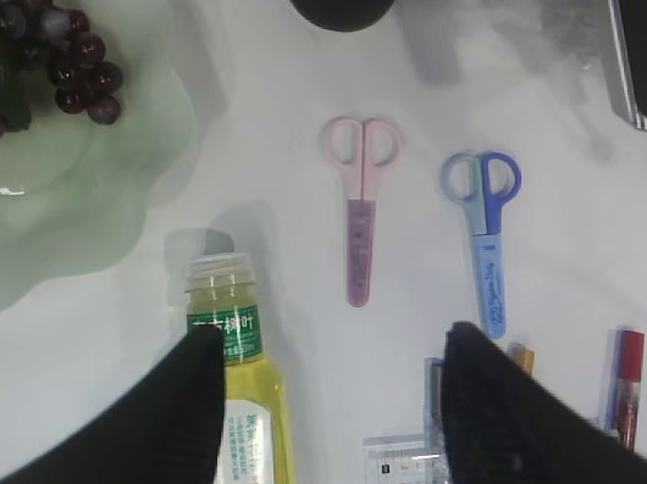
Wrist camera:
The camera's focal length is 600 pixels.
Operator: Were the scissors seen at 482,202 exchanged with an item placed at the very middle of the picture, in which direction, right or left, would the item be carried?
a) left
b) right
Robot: b)
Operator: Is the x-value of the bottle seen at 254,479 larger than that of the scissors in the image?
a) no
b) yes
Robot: a)
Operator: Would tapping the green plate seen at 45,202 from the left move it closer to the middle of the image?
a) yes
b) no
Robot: a)
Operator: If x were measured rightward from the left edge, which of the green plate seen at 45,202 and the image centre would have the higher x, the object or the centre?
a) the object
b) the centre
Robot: b)
